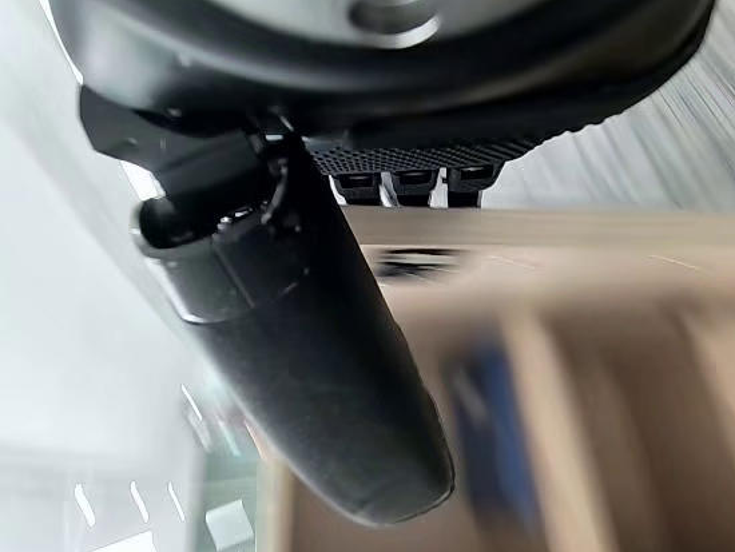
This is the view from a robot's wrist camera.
Estimate the camera's range to pixel (317,480).
=> About 7.5 cm.
Would you say pixel (719,282) or pixel (668,78) is farther from the camera?
=> Pixel (719,282).
Pixel (124,110) vs pixel (679,266), which is nearer the lens?
=> Pixel (124,110).
is pixel (329,155) closer than 3 cm to the camera
(Y/N)
=> N.
